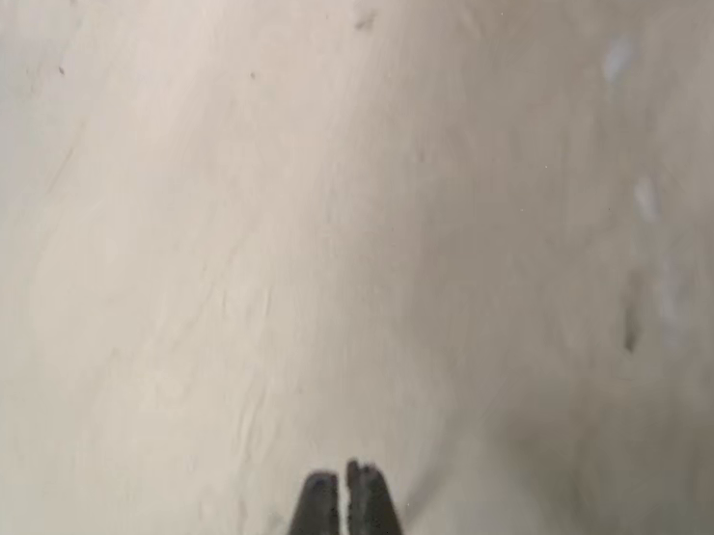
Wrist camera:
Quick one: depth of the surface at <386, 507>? It's about 9.1 cm away.
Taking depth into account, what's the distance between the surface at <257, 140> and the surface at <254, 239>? Roughly 2.2 cm in a straight line.
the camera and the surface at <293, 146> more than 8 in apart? no
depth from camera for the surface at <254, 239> Approximately 15.3 cm.
